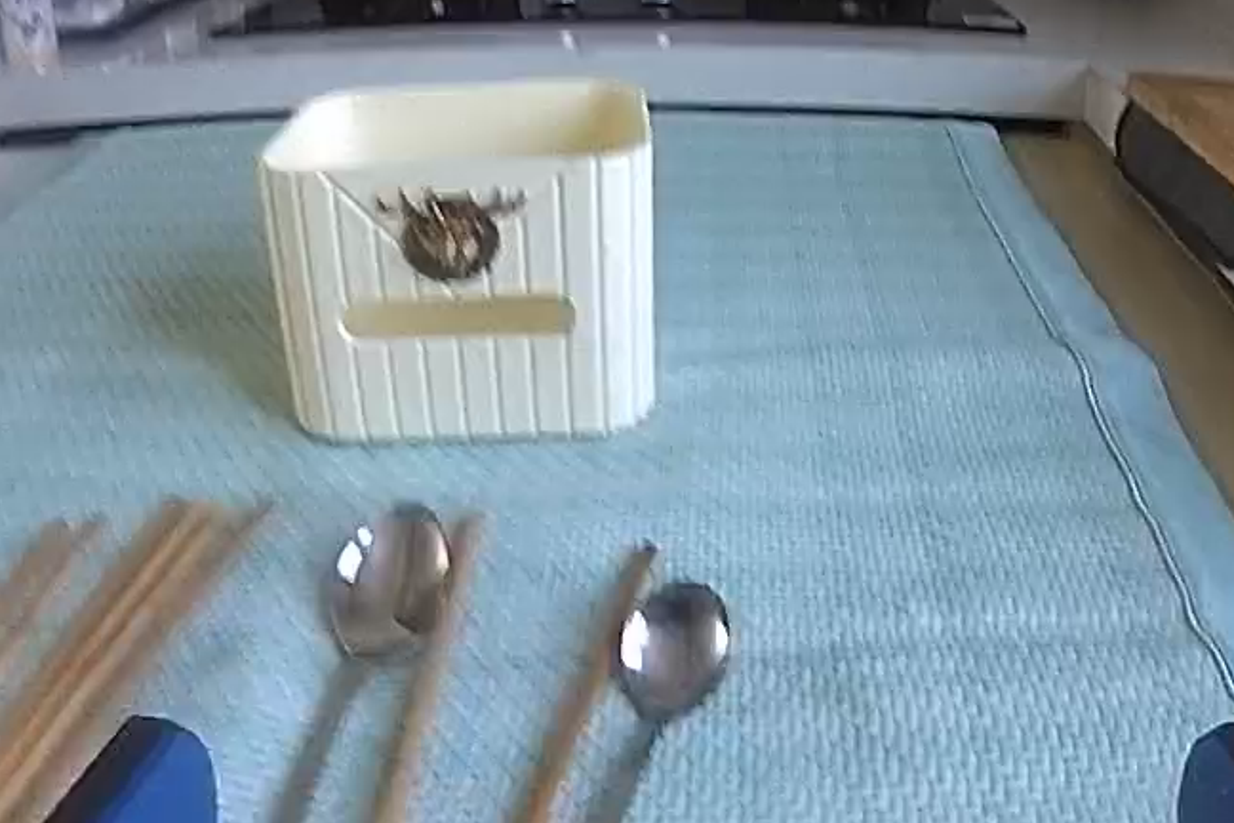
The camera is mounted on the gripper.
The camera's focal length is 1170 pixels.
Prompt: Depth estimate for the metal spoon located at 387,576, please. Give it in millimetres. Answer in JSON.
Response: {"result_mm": 385}

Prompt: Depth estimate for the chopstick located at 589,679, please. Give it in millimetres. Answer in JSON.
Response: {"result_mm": 367}

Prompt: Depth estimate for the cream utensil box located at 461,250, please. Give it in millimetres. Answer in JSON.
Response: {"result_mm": 452}

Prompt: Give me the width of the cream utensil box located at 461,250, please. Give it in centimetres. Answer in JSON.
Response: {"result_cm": 15.6}

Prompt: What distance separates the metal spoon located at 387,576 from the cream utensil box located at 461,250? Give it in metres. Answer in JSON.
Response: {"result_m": 0.136}

